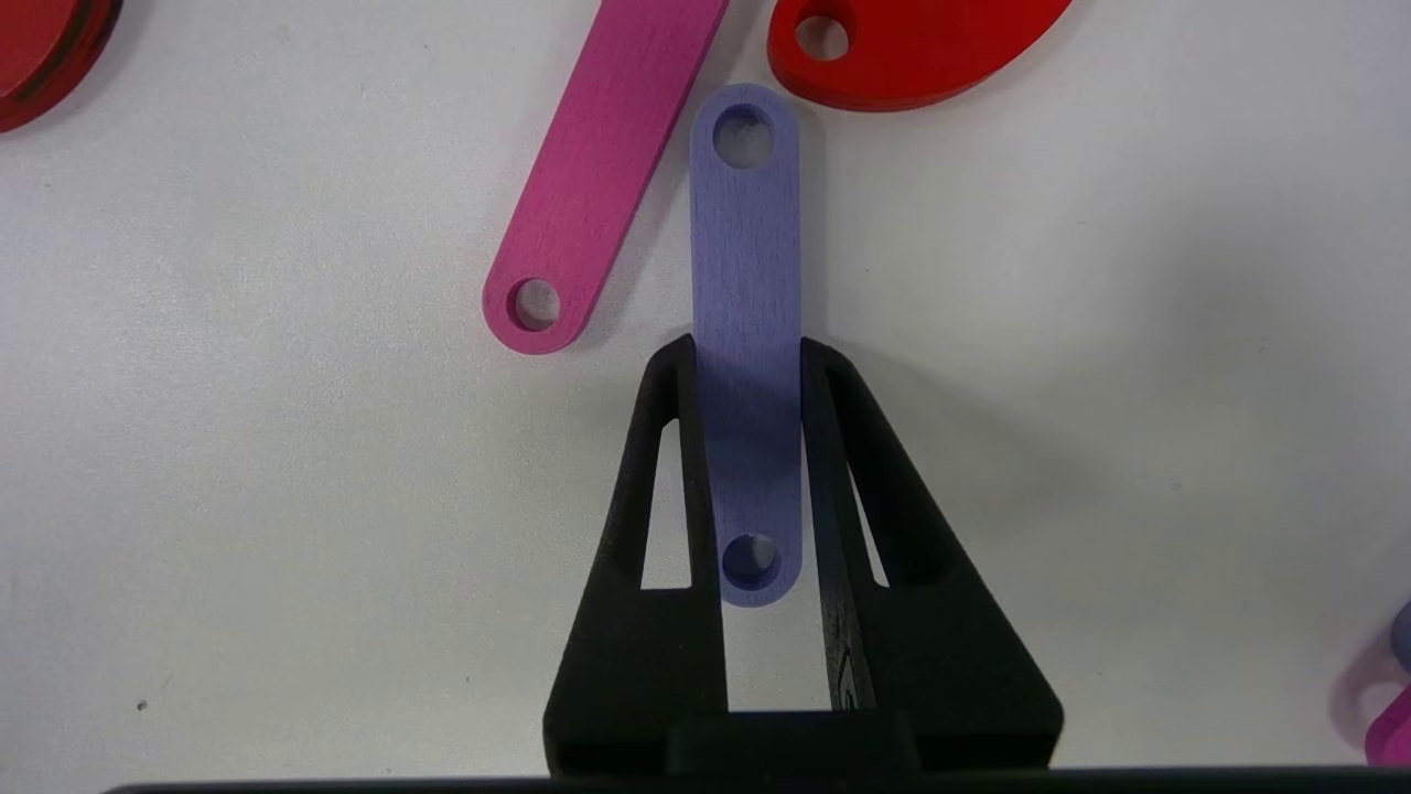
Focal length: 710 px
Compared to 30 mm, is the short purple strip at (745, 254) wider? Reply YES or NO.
NO
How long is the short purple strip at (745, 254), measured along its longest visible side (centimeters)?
8.6 cm
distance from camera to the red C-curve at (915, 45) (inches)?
4.5 in
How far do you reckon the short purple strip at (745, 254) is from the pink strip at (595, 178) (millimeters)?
28 mm
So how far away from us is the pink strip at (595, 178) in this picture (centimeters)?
11.7 cm
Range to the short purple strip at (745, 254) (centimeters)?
11.2 cm
